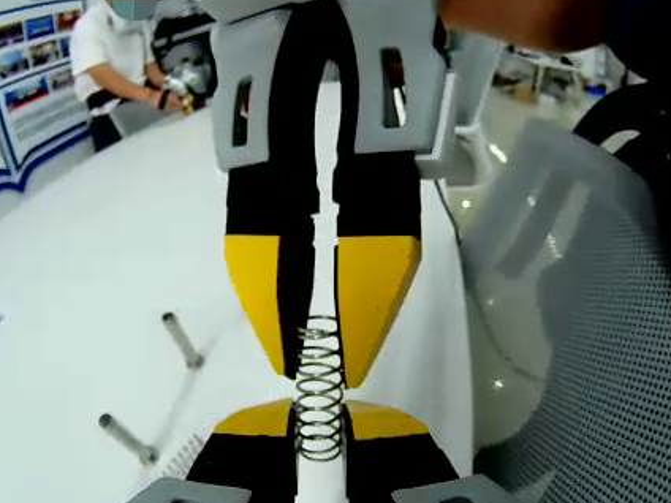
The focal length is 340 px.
**Question:** what is the distance from camera to the point at x=526, y=97 minus the distance to the point at x=556, y=182
[1] 48 centimeters
[2] 341 centimeters
[3] 178 centimeters
[4] 93 centimeters
**Answer:** [2] 341 centimeters

**Question:** From the camera, how far is the point at x=247, y=393?
[1] 87 centimeters
[2] 45 centimeters
[3] 12 centimeters
[4] 23 centimeters
**Answer:** [4] 23 centimeters

**Question:** Looking at this photo, what's the depth of the point at x=78, y=8?
[1] 84 centimeters
[2] 144 centimeters
[3] 28 centimeters
[4] 49 centimeters
**Answer:** [2] 144 centimeters

**Question:** between the point at x=73, y=472 and the point at x=138, y=217 which is further from camera
[1] the point at x=73, y=472
[2] the point at x=138, y=217
**Answer:** [2] the point at x=138, y=217

**Question:** What is the distance between the camera and the point at x=122, y=397?
[1] 22 centimeters
[2] 84 centimeters
[3] 43 centimeters
[4] 163 centimeters
**Answer:** [1] 22 centimeters

